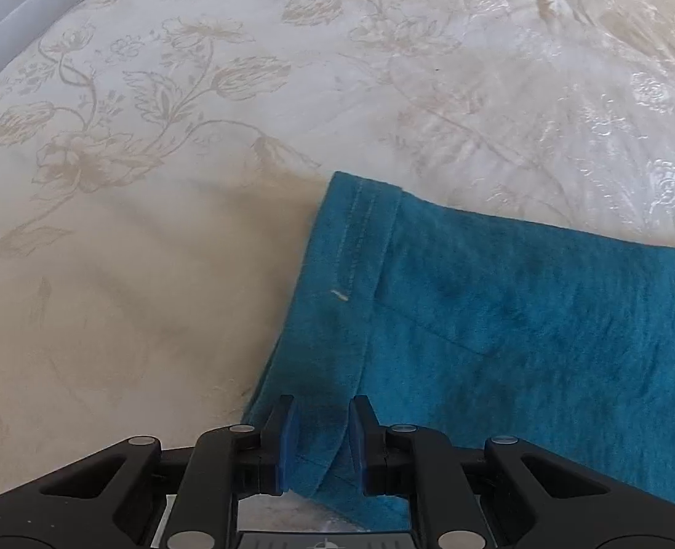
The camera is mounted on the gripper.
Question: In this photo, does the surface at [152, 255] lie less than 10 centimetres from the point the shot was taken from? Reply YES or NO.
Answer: NO

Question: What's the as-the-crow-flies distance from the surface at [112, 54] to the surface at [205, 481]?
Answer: roughly 36.4 centimetres

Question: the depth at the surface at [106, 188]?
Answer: roughly 24.7 centimetres

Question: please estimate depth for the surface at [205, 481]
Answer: roughly 7.6 centimetres

